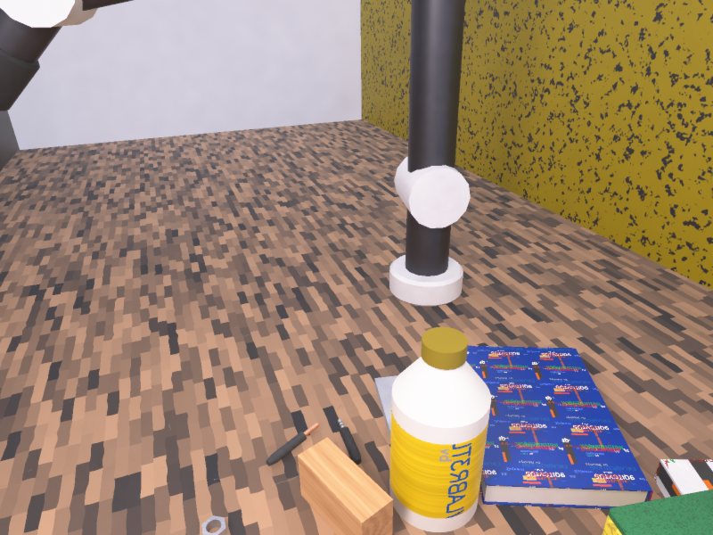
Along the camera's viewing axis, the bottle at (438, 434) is 33.1 centimeters out.
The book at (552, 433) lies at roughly 42.9 centimeters from the camera.
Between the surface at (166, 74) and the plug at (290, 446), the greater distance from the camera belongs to the surface at (166, 74).
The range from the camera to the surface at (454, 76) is 55.0 centimeters.
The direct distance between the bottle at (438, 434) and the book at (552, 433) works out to 15.0 centimeters.
